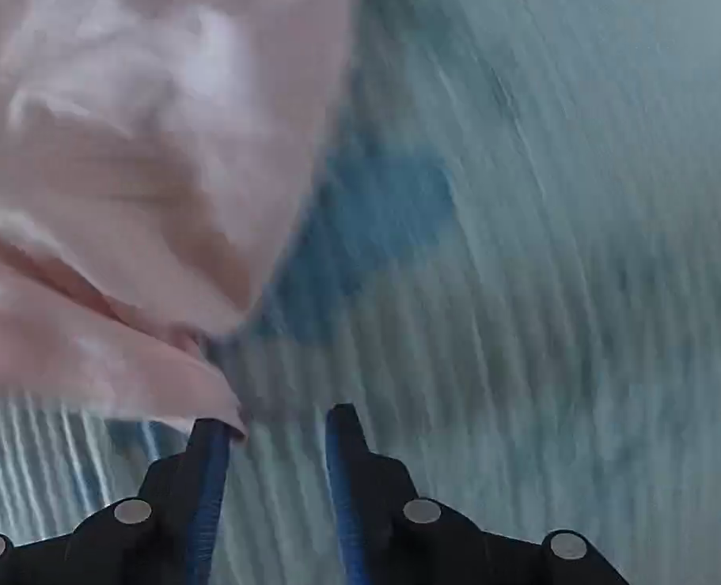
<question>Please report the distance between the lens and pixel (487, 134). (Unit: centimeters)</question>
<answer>~11.7 centimeters</answer>
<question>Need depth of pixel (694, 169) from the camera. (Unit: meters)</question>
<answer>~0.111 meters</answer>
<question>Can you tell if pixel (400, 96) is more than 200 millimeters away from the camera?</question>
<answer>no</answer>
